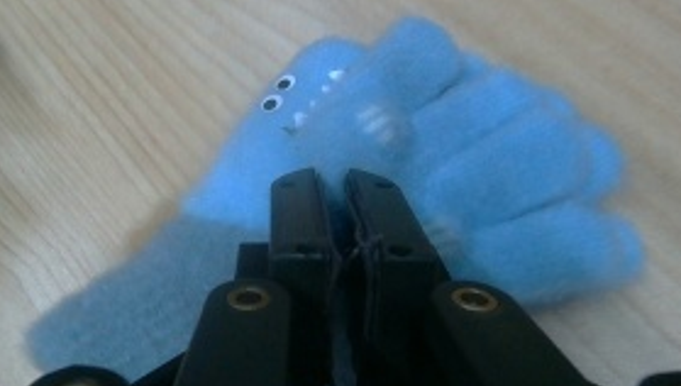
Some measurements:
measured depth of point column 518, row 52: 0.162 m.
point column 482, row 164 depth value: 0.108 m.
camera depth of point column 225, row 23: 0.165 m.
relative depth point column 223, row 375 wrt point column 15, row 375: -0.071 m.
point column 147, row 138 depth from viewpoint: 0.151 m.
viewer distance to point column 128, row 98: 0.155 m.
